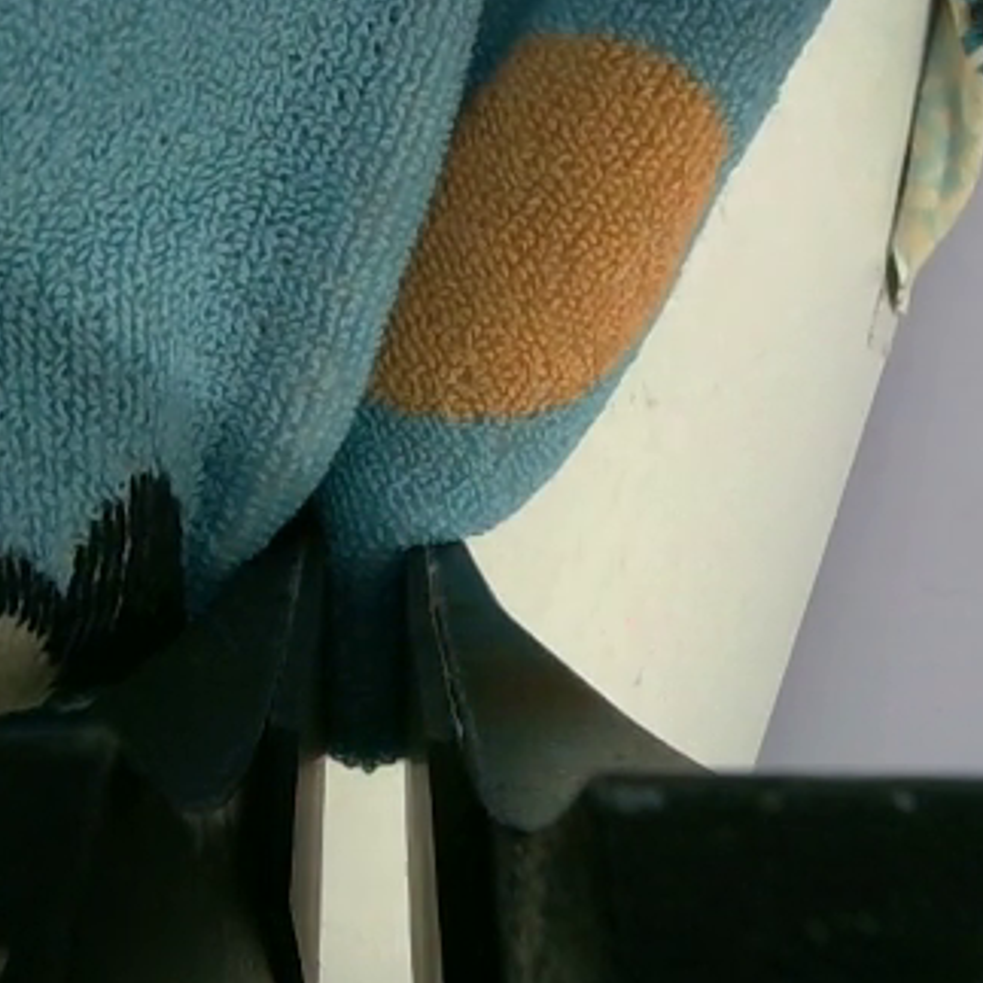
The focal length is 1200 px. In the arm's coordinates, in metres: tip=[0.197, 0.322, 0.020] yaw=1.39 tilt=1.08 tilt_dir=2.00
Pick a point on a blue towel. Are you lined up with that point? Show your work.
Blue towel: pixel (22, 117)
Going straight down, the gripper lands at: (331, 527)
Offset right in the image ~ -0.049 m
Offset up in the image ~ 0.056 m
Image right, in the arm's axes = (cos(yaw), sin(yaw)) = (cos(1.39), sin(1.39)) = (0.180, 0.984)
Image up, in the arm's axes = (-sin(yaw), cos(yaw)) = (-0.984, 0.180)
Move = offset right * image right + offset up * image up = -0.049 * (0.180, 0.984) + 0.056 * (-0.984, 0.180) = (-0.064, -0.038) m
New position = tip + move = (0.197, 0.322) + (-0.064, -0.038) = (0.133, 0.284) m
Distance to move = sqrt((-0.064)**2 + (-0.038)**2) = 0.074 m
Lined up (within 0.02 m)? 0.074 >= 0.02, so no
